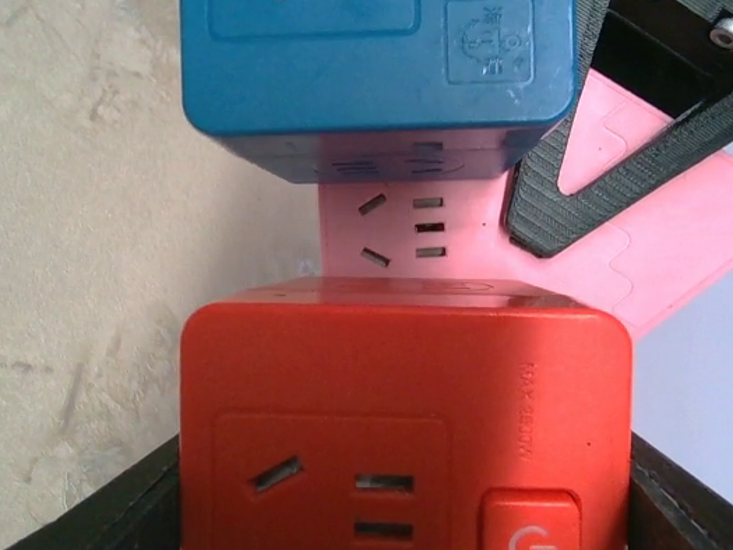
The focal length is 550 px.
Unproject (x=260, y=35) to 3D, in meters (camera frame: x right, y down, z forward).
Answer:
(-0.016, -0.036, 0.082)

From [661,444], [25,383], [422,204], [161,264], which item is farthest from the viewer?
[661,444]

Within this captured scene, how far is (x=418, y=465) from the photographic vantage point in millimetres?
68

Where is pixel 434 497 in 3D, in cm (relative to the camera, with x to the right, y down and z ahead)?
(0.8, 2.7, 6.7)

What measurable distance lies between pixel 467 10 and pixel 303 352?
54 millimetres

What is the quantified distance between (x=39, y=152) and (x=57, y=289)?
0.172 ft

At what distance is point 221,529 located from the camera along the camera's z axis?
0.232 ft

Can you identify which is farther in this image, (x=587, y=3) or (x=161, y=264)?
(x=161, y=264)

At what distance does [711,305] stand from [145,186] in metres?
0.538

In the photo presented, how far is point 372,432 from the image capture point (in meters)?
0.068

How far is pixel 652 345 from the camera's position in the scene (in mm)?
566

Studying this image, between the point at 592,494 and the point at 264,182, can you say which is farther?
the point at 264,182

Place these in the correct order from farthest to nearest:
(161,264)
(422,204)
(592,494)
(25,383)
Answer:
1. (161,264)
2. (25,383)
3. (422,204)
4. (592,494)

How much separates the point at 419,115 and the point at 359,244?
0.205 feet

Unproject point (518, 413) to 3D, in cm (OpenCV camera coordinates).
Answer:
(1.9, 1.7, 6.7)

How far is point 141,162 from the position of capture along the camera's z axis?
9.40 inches

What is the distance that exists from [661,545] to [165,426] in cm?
22.0

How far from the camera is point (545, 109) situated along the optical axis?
78mm

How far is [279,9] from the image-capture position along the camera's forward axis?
8.1cm

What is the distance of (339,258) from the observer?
0.141 metres

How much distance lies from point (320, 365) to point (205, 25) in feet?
0.176

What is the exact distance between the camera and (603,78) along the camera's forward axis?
12.9 centimetres

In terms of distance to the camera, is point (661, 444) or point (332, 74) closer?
point (332, 74)
